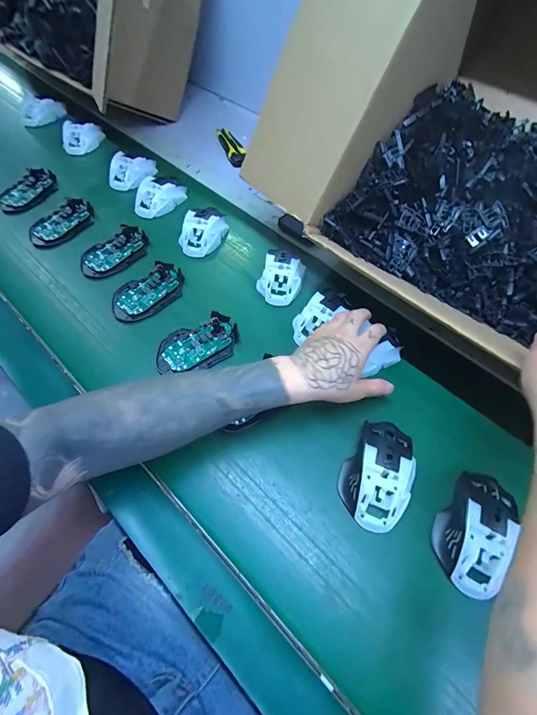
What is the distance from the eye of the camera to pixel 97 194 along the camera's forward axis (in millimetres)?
610

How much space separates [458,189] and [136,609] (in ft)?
2.209

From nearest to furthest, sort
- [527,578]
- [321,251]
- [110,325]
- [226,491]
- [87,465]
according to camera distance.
[527,578], [87,465], [226,491], [110,325], [321,251]

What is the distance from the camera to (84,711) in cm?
24.8

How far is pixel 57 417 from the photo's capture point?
10.62 inches

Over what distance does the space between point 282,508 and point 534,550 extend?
21.2 centimetres

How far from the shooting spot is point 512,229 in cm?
40.7

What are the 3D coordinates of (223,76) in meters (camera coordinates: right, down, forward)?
(-0.117, -0.723, 0.841)

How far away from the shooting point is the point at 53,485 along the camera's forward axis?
0.873 feet

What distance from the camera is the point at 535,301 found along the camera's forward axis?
0.415 m

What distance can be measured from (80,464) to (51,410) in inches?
2.10

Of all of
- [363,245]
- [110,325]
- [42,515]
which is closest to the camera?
[363,245]

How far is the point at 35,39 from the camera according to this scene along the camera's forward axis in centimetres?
68.0

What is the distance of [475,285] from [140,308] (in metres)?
0.452

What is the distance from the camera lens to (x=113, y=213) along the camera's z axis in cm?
56.4

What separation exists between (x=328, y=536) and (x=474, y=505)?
5.85 inches

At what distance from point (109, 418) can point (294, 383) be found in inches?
6.74

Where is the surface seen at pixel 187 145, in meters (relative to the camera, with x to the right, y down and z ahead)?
(-0.173, -0.452, 0.696)

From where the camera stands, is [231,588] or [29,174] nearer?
[231,588]

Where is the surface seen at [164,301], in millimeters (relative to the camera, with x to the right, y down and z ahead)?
(-155, -83, 485)

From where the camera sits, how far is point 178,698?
34.4 centimetres

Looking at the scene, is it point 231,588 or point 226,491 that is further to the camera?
point 226,491
